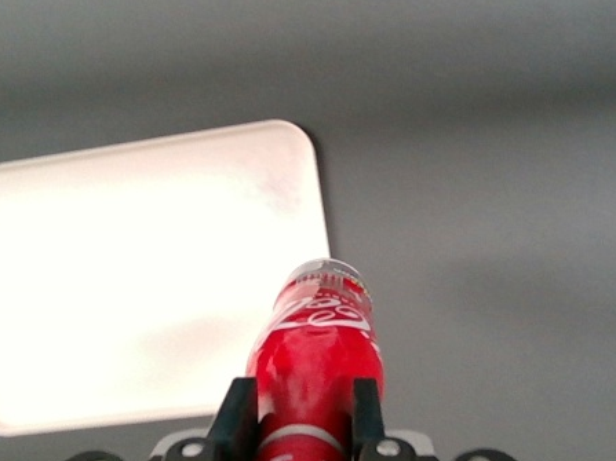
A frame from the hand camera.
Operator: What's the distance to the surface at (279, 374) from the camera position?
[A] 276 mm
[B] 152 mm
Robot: B
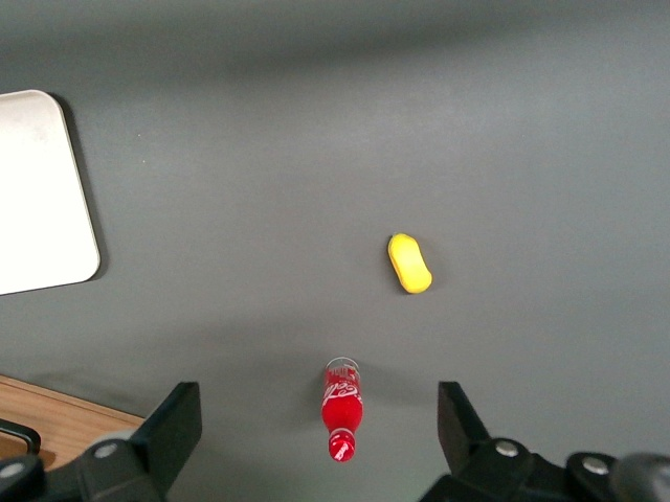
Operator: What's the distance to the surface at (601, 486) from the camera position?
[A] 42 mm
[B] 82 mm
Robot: B
